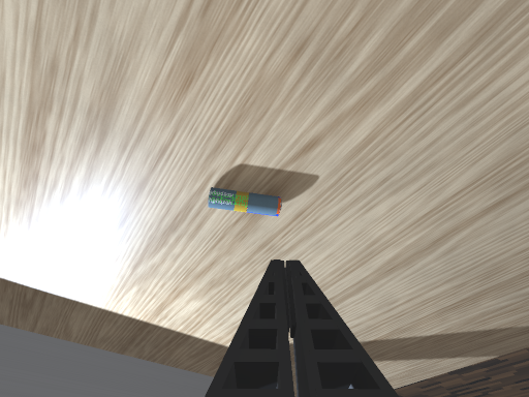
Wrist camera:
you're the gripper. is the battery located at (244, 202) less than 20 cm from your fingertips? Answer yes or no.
Yes.

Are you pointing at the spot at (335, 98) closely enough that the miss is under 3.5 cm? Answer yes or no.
No.

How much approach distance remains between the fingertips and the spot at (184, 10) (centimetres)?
~7.4 cm.

